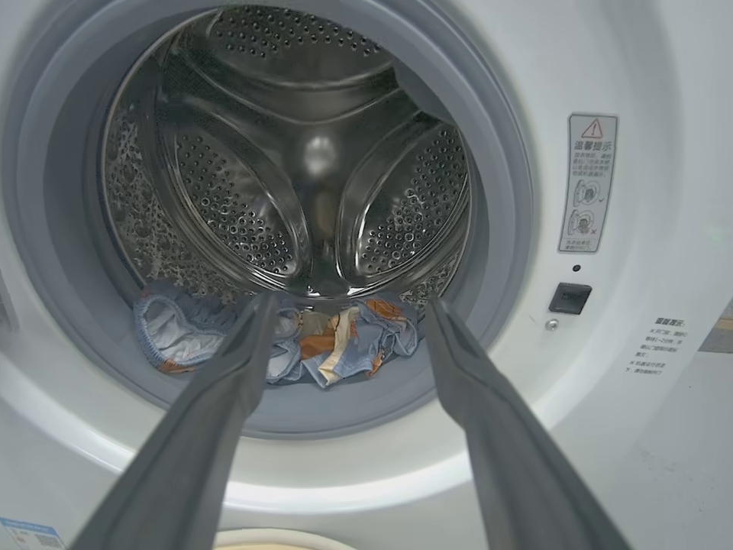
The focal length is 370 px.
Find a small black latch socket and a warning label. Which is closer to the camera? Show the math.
Small black latch socket: at (569, 299), depth ~ 25.5 cm
Warning label: at (589, 127), depth ~ 20.2 cm
Depths: 20.2 < 25.5
Answer: warning label
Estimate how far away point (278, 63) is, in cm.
45.3
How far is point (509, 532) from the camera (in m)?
0.06
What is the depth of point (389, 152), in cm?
54.0
